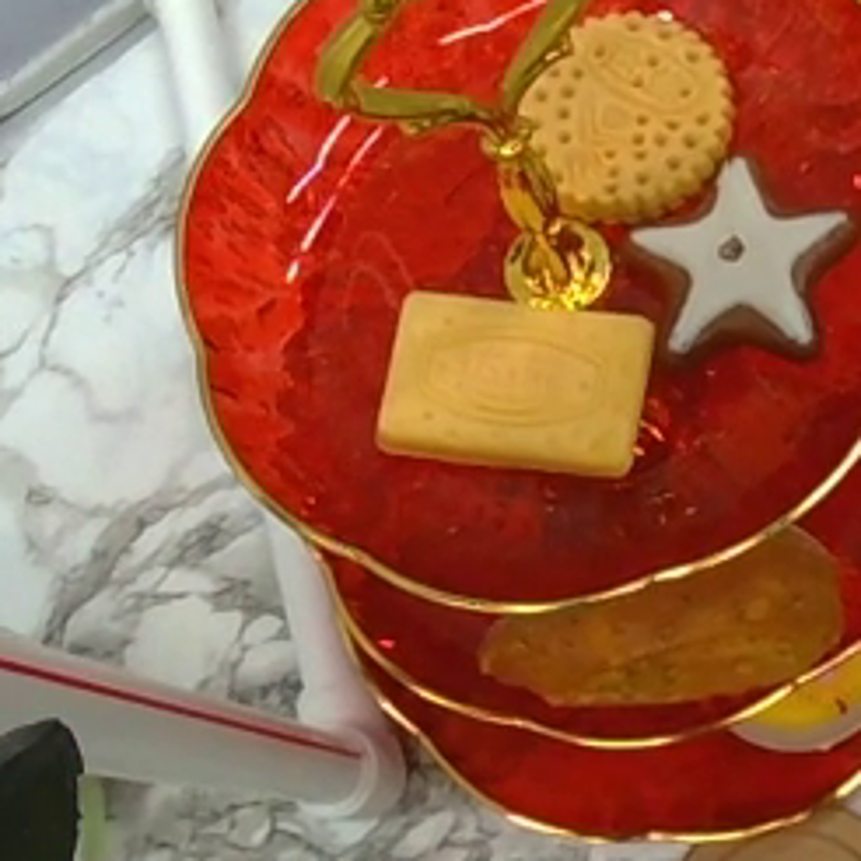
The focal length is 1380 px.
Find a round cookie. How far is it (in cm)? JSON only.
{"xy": [628, 117], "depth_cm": 29.6}
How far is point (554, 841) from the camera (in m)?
0.501
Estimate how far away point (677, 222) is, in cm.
29.2
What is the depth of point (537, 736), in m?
0.499
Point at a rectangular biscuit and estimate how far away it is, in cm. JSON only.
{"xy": [505, 386], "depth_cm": 29.1}
